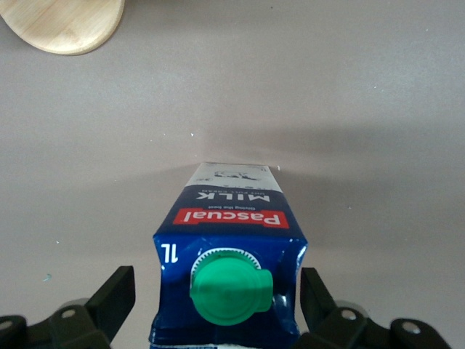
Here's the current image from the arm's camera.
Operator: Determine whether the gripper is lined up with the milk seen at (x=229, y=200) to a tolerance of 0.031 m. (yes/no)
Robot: no
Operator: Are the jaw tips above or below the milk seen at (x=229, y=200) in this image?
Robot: In the image, the jaw tips are below the milk seen at (x=229, y=200).
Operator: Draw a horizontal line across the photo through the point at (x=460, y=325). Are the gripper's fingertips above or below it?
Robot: In the photo, the gripper's fingertips are above the point at (x=460, y=325).
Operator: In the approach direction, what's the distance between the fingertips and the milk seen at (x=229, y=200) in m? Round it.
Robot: Close to 0.02 m.
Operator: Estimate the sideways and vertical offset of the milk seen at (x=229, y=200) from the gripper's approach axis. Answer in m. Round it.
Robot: It's 0.01 m right and 0.05 m up in the gripper's frame.
